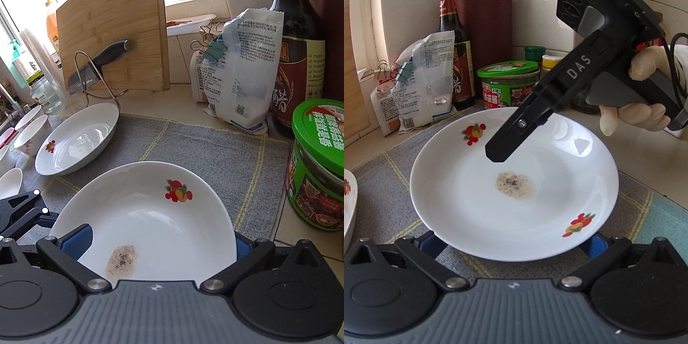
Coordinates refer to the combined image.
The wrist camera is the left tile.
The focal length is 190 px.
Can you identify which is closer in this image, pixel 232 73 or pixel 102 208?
pixel 102 208

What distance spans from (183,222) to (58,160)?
0.930ft

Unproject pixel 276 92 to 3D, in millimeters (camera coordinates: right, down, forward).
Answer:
(122, -92, 192)

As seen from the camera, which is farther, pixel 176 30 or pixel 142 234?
pixel 176 30

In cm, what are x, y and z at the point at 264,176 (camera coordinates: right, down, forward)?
(9.7, 0.5, 19.3)

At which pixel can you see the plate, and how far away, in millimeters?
(152, 219), 164 millimeters

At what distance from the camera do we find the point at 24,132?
0.391 meters

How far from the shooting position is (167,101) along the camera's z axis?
13.72 inches

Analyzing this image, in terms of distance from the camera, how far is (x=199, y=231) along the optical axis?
138 millimetres

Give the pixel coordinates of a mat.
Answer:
[215, 147]

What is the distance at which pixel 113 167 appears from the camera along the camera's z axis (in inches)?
10.54

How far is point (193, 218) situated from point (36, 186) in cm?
30.6

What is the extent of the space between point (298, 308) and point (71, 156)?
1.159ft

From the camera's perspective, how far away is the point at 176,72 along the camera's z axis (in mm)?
371

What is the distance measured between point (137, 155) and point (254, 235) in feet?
0.599

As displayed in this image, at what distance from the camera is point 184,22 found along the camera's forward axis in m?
0.318

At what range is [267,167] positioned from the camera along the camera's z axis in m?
0.200

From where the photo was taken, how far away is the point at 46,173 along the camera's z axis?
0.262 metres

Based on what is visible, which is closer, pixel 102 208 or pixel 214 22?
pixel 102 208
